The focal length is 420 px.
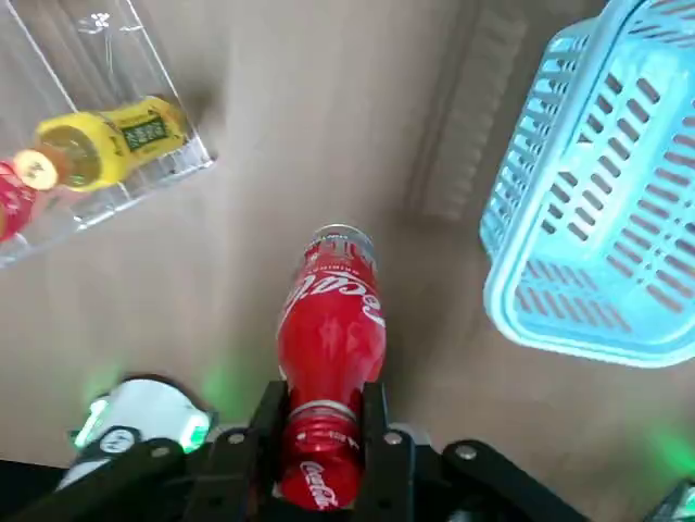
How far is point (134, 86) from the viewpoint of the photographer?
1.572ft

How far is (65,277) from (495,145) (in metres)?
0.607

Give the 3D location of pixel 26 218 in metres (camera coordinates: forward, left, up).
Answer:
(0.344, 0.266, 0.040)

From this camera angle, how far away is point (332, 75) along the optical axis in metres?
0.473

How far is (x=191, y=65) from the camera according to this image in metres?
0.469

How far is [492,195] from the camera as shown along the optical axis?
51.3 centimetres

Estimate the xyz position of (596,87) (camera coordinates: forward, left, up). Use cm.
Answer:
(31.1, -18.4, 13.3)

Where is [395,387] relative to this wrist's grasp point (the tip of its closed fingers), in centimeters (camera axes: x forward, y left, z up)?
(52.0, -8.3, -14.3)

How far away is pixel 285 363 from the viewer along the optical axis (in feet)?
0.545

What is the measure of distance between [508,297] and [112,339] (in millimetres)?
575

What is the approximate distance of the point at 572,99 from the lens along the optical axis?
12.51 inches

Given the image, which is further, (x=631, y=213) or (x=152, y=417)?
(x=152, y=417)

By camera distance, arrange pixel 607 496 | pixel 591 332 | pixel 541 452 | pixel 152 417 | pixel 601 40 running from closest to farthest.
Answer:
pixel 601 40 → pixel 591 332 → pixel 152 417 → pixel 541 452 → pixel 607 496

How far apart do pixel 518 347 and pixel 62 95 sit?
2.261 feet

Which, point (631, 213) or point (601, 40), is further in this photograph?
point (631, 213)

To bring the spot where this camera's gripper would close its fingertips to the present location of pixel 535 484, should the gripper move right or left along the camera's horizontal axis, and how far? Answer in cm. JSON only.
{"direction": "right", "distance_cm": 4.8}

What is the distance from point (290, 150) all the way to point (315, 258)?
0.324m

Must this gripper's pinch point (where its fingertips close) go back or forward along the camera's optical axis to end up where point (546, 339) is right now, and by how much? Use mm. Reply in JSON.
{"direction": "forward", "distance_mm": 252}

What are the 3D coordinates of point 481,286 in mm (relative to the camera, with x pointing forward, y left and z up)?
(591, -186, -27)

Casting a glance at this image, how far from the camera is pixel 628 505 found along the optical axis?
803 millimetres

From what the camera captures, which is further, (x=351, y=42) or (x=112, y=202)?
(x=112, y=202)

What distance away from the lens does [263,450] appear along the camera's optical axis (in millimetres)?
114

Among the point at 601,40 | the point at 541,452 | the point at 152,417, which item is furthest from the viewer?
the point at 541,452

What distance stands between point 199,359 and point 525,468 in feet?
1.986

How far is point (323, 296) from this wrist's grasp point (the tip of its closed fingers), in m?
0.048

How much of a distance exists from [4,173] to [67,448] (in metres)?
0.621

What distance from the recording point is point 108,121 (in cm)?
35.1
